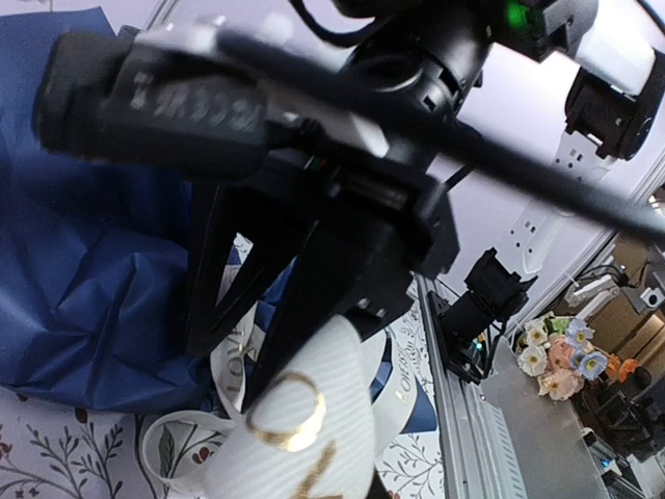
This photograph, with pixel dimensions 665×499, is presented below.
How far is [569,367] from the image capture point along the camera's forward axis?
1.875ft

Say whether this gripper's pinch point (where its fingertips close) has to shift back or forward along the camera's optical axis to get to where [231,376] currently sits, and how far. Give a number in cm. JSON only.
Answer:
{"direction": "forward", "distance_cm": 5.8}

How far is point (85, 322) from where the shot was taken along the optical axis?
0.117 meters

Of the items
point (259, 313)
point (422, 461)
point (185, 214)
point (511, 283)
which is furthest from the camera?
point (511, 283)

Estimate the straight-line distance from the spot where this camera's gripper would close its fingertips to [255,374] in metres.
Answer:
0.035

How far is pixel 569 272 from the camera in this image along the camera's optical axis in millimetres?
644

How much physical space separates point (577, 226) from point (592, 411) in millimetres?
3189

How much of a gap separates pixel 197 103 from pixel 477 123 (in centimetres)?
63.0

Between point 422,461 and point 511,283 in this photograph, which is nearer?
point 422,461

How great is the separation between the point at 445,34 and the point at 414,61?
2.3 cm

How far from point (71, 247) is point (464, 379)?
0.437 m

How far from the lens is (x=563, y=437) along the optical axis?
18.78 inches

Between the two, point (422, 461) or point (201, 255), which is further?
point (422, 461)

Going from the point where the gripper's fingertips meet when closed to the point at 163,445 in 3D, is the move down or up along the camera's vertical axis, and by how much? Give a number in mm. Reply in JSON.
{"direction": "down", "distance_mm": 46}

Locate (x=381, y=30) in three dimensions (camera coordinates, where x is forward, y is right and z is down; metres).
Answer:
(0.134, 0.023, -0.093)

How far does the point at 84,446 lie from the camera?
0.371 ft

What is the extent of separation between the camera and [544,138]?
0.570 m

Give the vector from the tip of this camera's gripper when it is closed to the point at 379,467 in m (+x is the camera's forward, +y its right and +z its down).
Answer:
(0.122, 0.035, 0.106)

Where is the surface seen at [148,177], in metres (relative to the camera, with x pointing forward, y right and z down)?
(0.206, -0.117, -0.044)

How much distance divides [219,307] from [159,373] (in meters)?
0.042

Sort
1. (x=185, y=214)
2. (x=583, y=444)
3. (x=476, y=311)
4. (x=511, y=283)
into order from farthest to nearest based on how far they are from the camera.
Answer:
1. (x=583, y=444)
2. (x=476, y=311)
3. (x=511, y=283)
4. (x=185, y=214)

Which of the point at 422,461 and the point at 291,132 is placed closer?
the point at 291,132

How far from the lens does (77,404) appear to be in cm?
9.9

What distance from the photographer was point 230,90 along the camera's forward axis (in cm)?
6.5

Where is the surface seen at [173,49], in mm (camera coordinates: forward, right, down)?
(52, -28, -35)

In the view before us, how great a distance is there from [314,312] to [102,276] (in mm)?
94

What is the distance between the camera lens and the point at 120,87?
0.048 meters
